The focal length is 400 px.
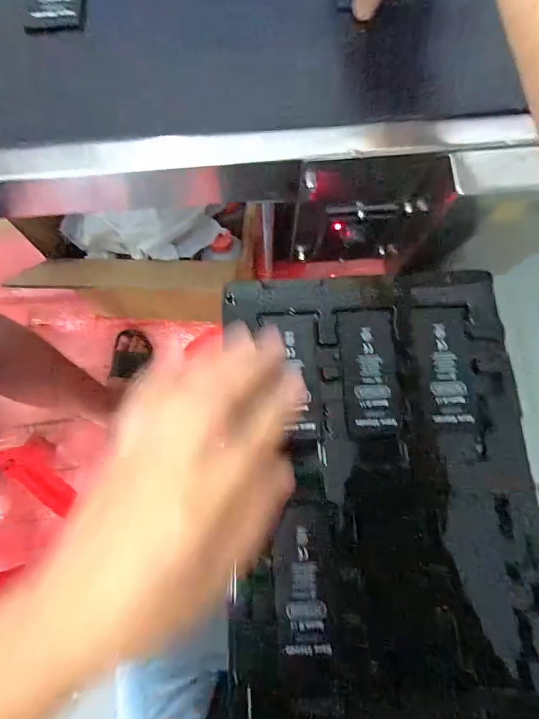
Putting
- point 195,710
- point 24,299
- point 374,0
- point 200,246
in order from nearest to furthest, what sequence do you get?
1. point 374,0
2. point 195,710
3. point 200,246
4. point 24,299

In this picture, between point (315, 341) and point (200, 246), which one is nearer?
point (315, 341)

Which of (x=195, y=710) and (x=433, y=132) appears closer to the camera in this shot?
(x=433, y=132)

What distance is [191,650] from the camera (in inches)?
16.23

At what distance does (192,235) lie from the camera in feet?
2.345

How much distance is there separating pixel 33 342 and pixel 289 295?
0.554 m

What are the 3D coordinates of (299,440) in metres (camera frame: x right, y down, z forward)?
(0.023, 0.061, 0.314)

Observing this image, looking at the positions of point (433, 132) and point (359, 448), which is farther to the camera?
point (433, 132)

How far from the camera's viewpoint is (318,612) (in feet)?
0.957

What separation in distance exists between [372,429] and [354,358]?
5.6 centimetres

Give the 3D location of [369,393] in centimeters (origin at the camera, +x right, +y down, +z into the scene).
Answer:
(7.9, 2.5, 32.0)

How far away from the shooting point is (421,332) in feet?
1.087

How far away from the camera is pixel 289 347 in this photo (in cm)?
32.6

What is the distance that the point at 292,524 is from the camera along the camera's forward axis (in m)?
0.304

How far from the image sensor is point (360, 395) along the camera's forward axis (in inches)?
12.57

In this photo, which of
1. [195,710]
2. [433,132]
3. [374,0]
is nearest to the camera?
[374,0]

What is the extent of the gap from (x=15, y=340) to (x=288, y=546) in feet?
1.903

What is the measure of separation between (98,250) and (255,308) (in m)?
0.521

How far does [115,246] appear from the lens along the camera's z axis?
2.339ft

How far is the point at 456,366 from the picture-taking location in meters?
0.326

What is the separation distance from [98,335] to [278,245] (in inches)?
26.96

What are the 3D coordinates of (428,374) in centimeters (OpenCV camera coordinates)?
(12.8, 1.1, 32.5)

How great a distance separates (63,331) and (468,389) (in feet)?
3.023
